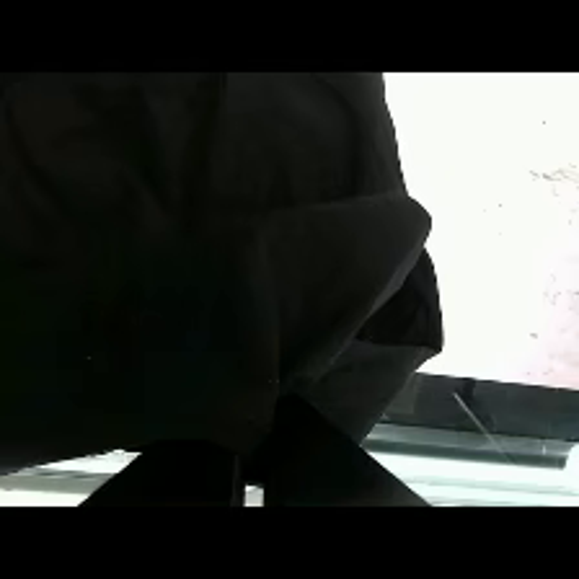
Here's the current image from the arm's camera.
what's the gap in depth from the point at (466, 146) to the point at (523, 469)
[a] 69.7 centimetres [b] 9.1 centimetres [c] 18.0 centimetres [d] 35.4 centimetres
[b] 9.1 centimetres
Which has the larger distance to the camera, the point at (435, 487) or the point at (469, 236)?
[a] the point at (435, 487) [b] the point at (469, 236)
[a] the point at (435, 487)
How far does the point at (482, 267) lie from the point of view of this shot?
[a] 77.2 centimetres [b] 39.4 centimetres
[b] 39.4 centimetres
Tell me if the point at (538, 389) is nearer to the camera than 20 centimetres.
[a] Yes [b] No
[b] No
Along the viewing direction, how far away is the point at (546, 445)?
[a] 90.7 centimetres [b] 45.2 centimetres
[b] 45.2 centimetres
